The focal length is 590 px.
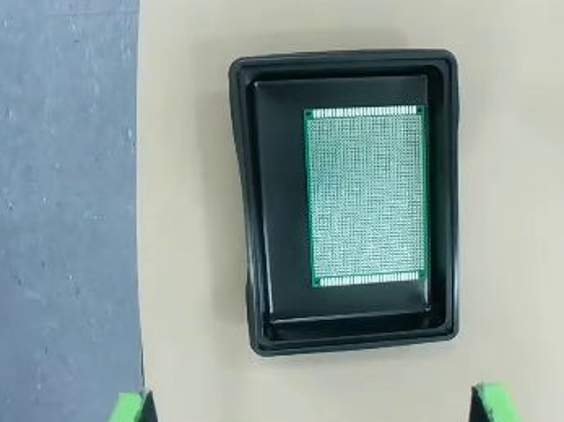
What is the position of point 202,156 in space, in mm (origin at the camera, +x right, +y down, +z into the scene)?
(-52, -36, 381)

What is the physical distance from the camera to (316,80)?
368 mm

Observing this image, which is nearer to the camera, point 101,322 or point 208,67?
point 208,67

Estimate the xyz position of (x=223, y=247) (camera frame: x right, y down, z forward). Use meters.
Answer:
(-0.039, 0.024, 0.392)

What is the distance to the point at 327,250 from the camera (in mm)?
392

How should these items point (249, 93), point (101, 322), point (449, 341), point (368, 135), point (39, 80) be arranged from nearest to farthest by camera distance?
point (249, 93)
point (368, 135)
point (449, 341)
point (39, 80)
point (101, 322)

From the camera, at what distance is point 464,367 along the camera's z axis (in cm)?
41.3

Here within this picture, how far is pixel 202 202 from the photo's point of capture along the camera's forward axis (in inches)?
15.20

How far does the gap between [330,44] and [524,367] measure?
280 mm

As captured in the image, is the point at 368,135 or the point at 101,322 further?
the point at 101,322

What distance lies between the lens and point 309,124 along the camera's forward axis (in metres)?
0.375

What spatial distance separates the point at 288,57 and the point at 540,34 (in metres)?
0.182

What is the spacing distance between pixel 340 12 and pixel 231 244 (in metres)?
0.170

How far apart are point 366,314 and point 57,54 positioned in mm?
1064

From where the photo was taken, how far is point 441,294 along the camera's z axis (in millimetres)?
380

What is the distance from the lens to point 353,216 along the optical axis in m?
0.388

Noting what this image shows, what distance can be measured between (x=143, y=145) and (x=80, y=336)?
1085 millimetres

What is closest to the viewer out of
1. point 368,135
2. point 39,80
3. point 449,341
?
point 368,135

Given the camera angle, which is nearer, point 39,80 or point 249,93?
point 249,93

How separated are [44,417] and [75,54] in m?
0.905

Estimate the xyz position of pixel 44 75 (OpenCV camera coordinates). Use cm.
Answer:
(-53.0, -30.1, 121.2)

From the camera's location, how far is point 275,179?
381 millimetres

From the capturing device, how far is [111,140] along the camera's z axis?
1.244 metres
